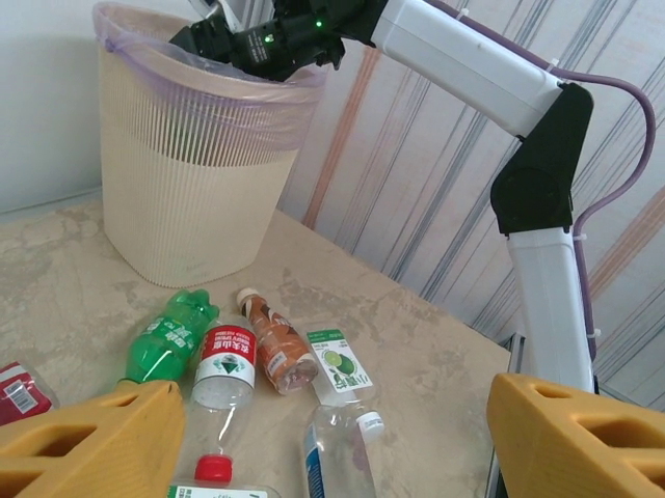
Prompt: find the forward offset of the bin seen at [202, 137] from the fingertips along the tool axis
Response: 370 mm

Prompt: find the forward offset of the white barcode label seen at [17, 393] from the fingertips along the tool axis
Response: 164 mm

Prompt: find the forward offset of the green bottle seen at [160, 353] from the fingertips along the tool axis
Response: 249 mm

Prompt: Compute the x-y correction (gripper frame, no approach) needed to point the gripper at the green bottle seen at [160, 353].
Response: left: 173 mm; down: 204 mm

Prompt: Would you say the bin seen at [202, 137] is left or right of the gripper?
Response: left

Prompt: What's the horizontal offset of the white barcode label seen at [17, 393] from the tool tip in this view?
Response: left: 250 mm

